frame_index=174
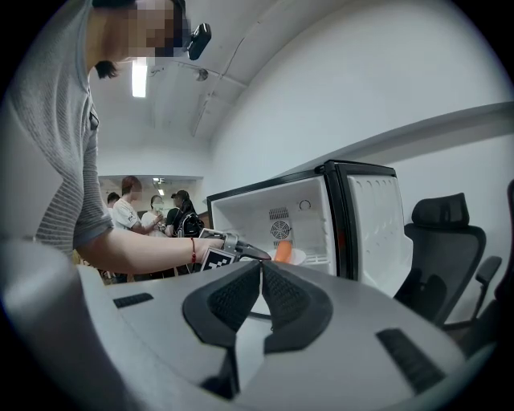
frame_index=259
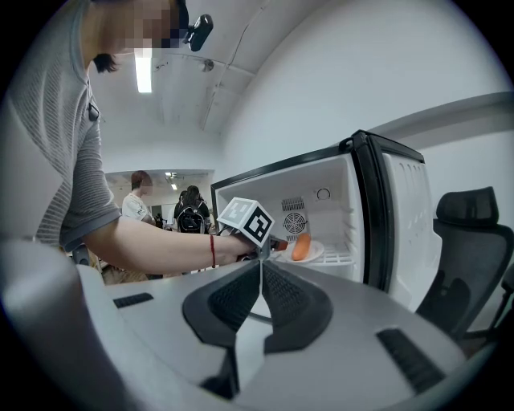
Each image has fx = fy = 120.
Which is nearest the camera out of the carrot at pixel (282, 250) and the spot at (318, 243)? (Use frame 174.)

carrot at pixel (282, 250)

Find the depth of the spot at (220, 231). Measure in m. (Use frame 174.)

0.291

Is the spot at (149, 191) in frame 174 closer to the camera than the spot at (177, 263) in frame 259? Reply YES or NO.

NO

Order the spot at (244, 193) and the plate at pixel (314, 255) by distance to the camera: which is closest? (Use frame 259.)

plate at pixel (314, 255)

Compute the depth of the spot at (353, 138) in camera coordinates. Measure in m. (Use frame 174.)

0.592

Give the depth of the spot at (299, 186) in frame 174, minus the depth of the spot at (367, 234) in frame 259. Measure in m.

0.154

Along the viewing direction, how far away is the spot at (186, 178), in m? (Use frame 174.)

2.370

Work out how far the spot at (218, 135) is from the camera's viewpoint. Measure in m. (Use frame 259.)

2.612

